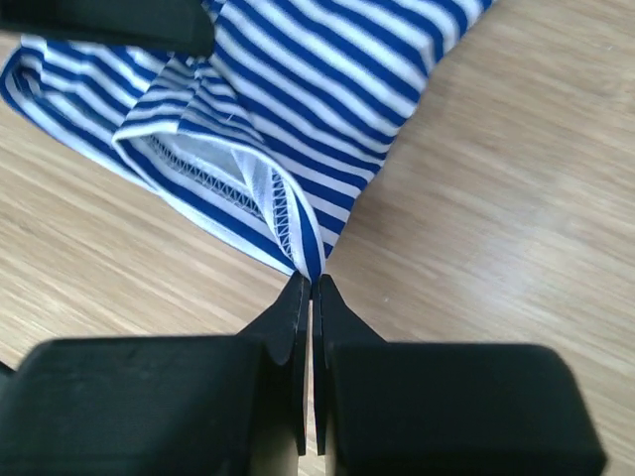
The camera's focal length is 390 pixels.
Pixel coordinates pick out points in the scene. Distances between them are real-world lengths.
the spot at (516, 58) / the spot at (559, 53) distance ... 1.4 cm
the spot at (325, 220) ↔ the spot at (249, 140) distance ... 4.3 cm
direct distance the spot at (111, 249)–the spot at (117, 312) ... 3.5 cm
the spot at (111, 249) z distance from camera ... 19.8 cm
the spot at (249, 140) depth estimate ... 15.0 cm
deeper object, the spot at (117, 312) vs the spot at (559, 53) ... The spot at (117, 312)
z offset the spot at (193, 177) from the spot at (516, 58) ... 3.0 cm
